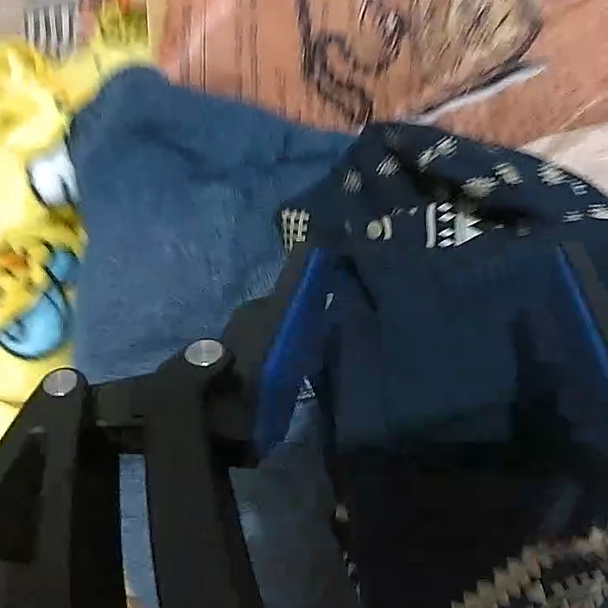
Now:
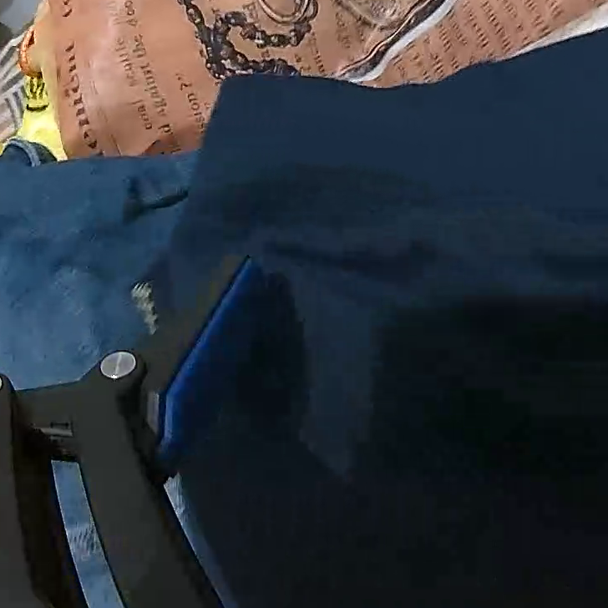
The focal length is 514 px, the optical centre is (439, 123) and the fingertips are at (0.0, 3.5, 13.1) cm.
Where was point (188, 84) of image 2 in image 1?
[282, 78]
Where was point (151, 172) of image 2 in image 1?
[299, 134]
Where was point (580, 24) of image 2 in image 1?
[597, 129]
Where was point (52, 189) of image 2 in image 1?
[217, 116]
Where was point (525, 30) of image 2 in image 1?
[557, 123]
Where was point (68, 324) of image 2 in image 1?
[206, 228]
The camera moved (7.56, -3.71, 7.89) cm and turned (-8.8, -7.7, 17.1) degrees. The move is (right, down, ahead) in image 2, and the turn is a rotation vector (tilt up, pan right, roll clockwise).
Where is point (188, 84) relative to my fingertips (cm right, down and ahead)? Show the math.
Same point in image 1: (282, 78)
Lens distortion: too large to triangulate
Estimated depth ≈ 28.9 cm
Right of the camera ≈ -15.5 cm
Down from the camera ≈ -2.4 cm
Offset = (right, down, depth) - fingertips = (-15.5, -2.4, 28.9) - (0.0, 3.5, 13.1) = (-15.5, -5.9, 15.8) cm
Between the fingers? no
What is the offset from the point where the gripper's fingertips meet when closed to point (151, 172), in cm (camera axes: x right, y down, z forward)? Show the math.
Same point in image 1: (299, 134)
Lens distortion: too large to triangulate
Estimated depth ≈ 17.6 cm
Right of the camera ≈ -11.2 cm
Down from the camera ≈ 1.9 cm
Offset = (right, down, depth) - fingertips = (-11.2, 1.9, 17.6) - (0.0, 3.5, 13.1) = (-11.2, -1.6, 4.5) cm
Between the fingers? no
